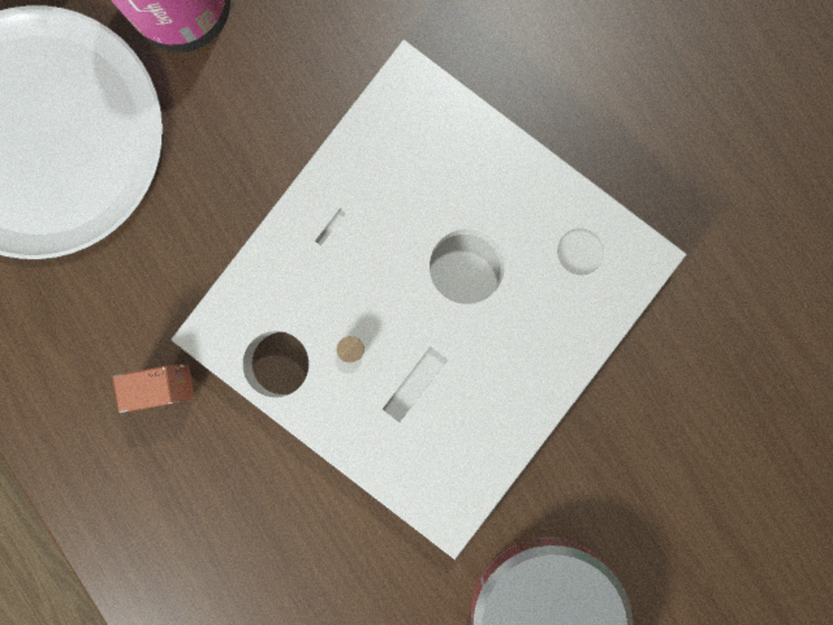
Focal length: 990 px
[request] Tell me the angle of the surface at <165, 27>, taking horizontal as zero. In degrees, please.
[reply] 90°
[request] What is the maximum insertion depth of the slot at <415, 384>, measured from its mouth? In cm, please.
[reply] 0.9 centimetres
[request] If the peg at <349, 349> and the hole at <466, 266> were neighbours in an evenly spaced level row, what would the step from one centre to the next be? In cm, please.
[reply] 7.6 centimetres
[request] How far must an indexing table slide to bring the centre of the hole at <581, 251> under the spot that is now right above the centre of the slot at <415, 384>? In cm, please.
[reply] 11.5 centimetres
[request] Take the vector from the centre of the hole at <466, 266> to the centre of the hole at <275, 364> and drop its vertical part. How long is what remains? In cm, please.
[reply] 11.5 centimetres
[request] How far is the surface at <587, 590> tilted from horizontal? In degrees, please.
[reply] 0°
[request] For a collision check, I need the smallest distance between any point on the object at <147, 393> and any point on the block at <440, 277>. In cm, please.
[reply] 0.9 centimetres
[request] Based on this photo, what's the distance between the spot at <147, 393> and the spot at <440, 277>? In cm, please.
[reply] 17.1 centimetres
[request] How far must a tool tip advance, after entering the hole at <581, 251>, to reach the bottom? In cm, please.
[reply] 0.3 centimetres
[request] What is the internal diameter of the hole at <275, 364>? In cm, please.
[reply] 3.6 centimetres
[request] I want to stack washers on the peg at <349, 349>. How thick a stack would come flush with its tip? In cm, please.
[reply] 1.4 centimetres
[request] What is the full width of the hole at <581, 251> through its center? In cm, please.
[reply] 2.6 centimetres
